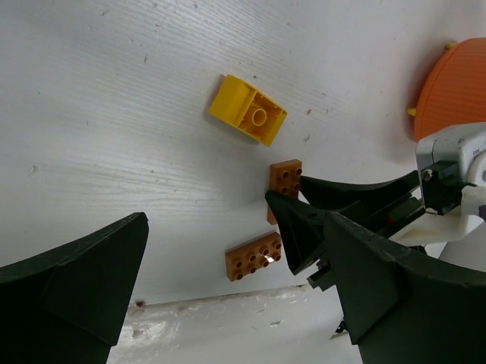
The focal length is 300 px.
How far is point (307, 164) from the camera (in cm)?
30.6
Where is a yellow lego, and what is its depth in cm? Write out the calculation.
Position in the image: (240, 105)
Edges: (238, 128), (259, 91)
Span in the image = sqrt((259 - 238)^2 + (128 - 91)^2) = 43 px
Physical span: about 3.1 cm
Distance from the camera = focal length * physical span / span in the image = 300 * 3.1 / 43 = 21.6 cm
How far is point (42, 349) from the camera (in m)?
0.076
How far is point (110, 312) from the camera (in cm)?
11.1
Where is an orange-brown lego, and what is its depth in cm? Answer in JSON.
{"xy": [245, 259], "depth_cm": 29.8}
